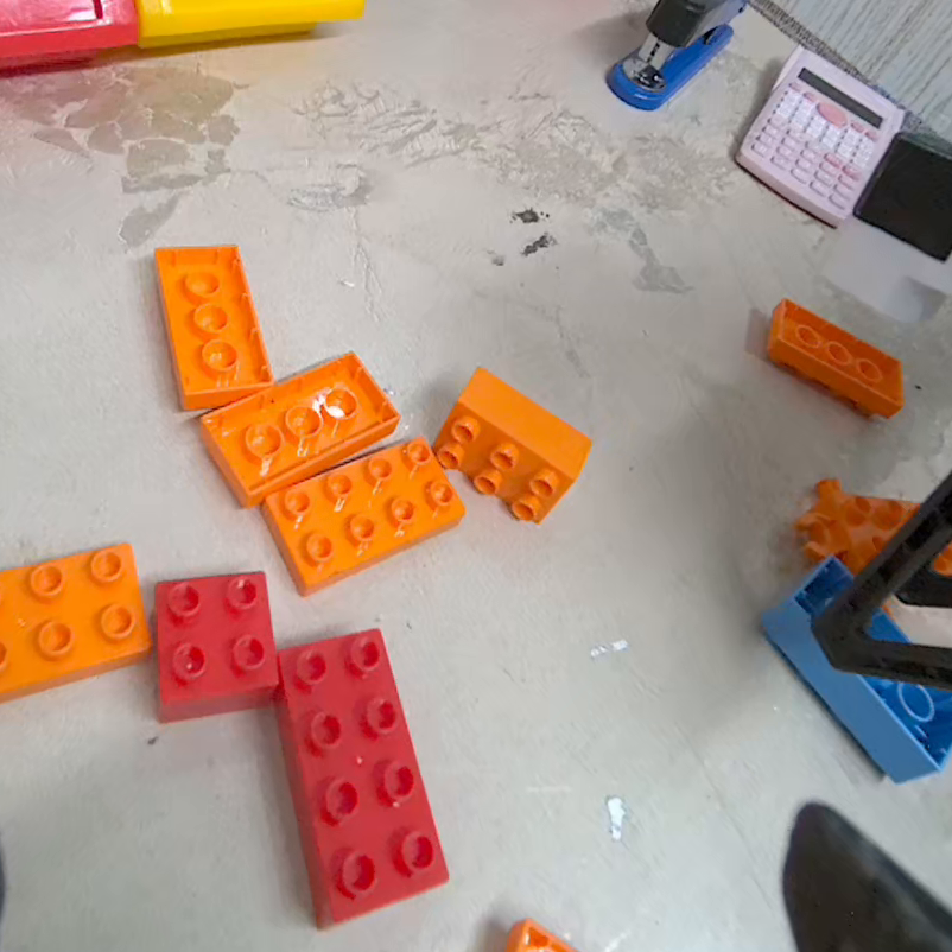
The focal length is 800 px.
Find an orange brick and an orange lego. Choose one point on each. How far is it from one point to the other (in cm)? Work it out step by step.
Orange brick: at (202, 277), depth: about 30.5 cm
Orange lego: at (12, 633), depth: about 21.8 cm
Gap in the image plane: about 10.6 cm
Depth gap = 30.5 - 21.8 = 8.7 cm
Distance = sqrt(gap in the image plane^2 + depth gap^2) = sqrt(10.6^2 + 8.7^2) = 13.7 cm
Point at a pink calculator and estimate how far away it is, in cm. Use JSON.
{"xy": [827, 124], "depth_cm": 50.9}
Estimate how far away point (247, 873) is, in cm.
20.9
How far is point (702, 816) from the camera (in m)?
0.250
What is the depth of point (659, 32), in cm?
45.8
